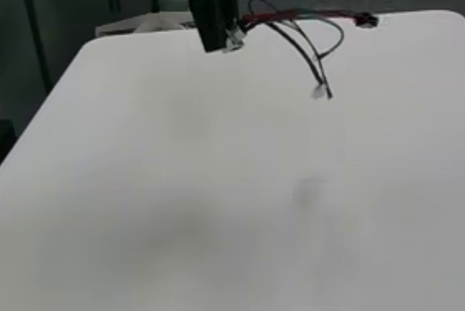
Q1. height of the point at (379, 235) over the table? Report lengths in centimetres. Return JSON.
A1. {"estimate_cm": 0.0}

